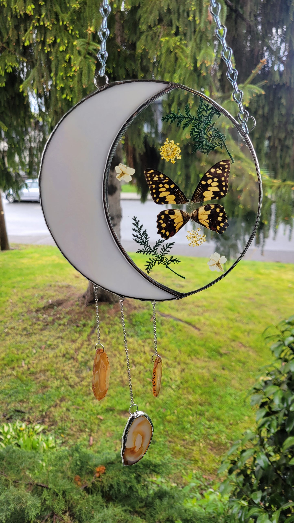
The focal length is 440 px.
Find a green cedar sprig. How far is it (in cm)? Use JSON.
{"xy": [200, 127], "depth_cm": 35.6}
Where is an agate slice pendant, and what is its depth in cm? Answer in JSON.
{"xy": [136, 438], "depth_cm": 45.6}
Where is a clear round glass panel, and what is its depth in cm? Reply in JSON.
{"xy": [185, 163], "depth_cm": 35.5}
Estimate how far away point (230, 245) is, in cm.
38.2
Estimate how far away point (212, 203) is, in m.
0.37
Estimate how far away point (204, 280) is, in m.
0.38
